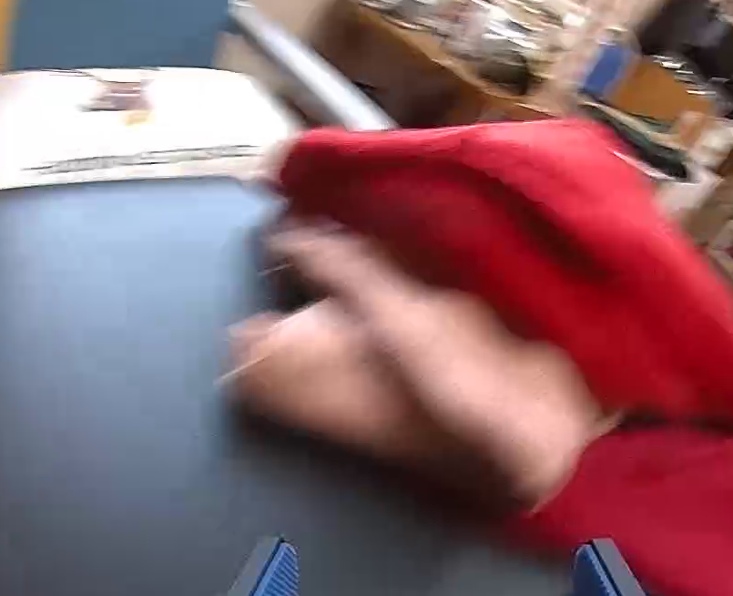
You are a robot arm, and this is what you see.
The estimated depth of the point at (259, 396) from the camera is 0.27 meters.
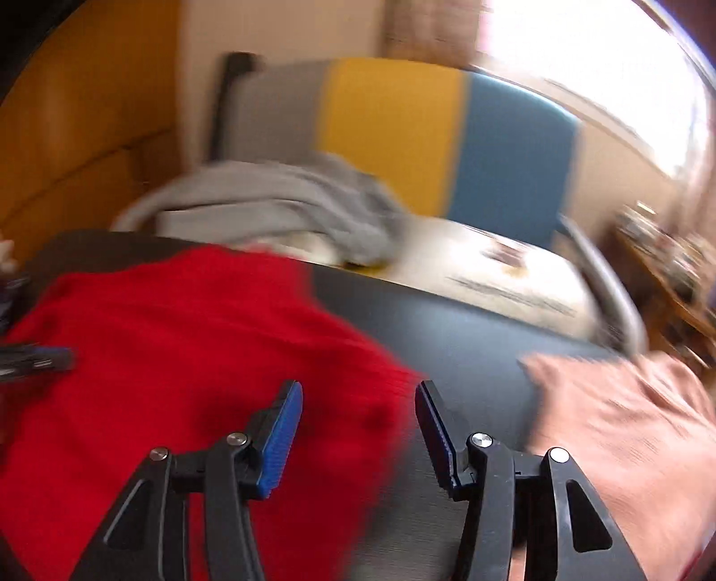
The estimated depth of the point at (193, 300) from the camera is 0.21 meters.
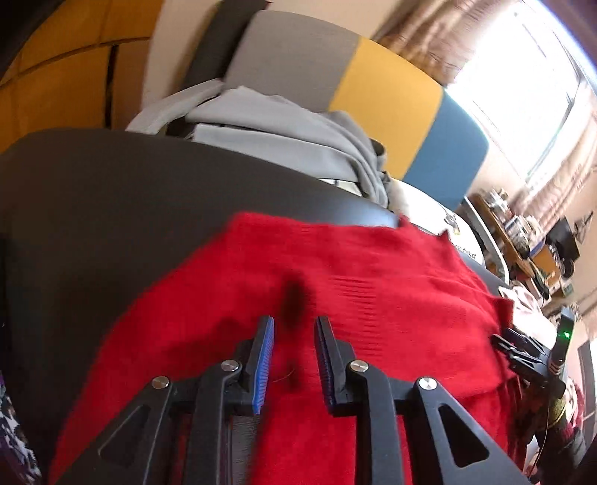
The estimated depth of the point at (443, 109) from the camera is 0.62 meters.
